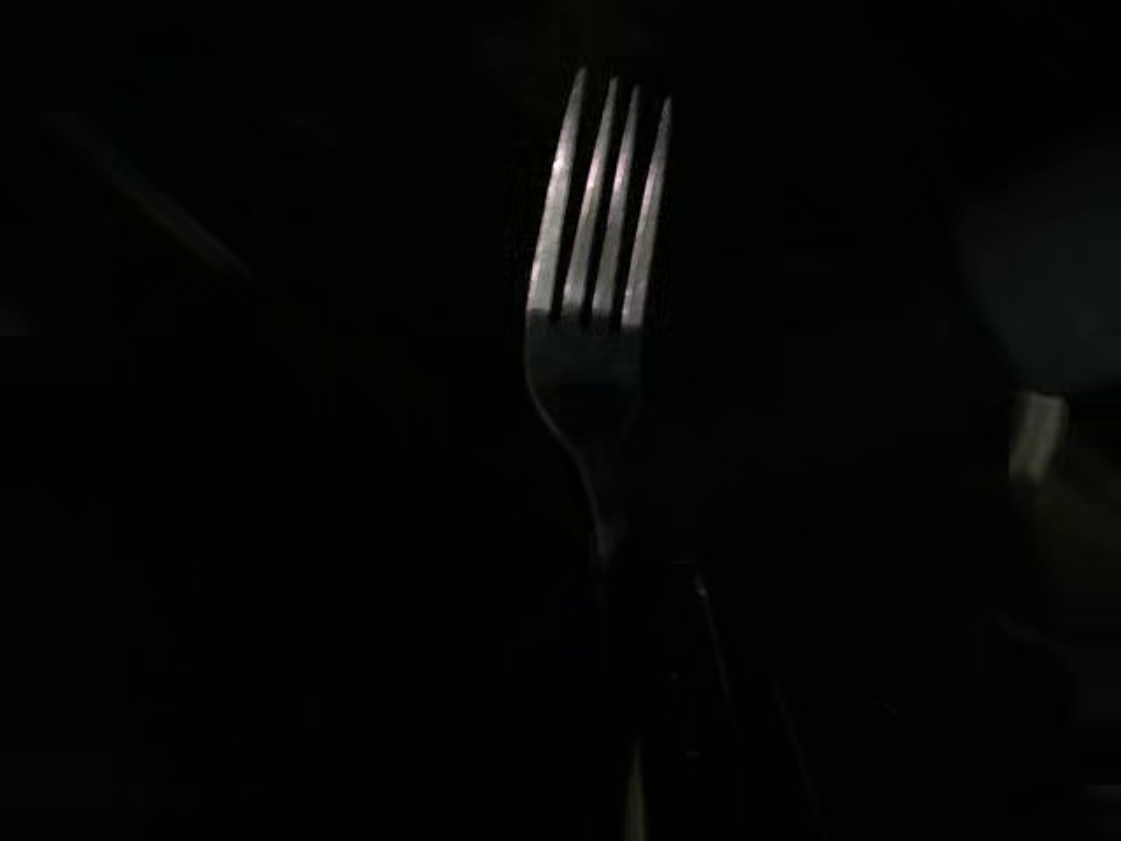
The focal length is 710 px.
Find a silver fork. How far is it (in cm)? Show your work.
Location: (582, 342)
Edges: (526, 312), (642, 325)
Span in pixels = sqrt((642 - 526)^2 + (325 - 312)^2) = 117 px
True span: about 1.9 cm
Depth = focal length * true span / span in pixels = 710 * 1.9 / 117 = 11.5 cm
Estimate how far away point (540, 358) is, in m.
0.11
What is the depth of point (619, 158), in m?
0.12
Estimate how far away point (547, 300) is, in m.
0.11
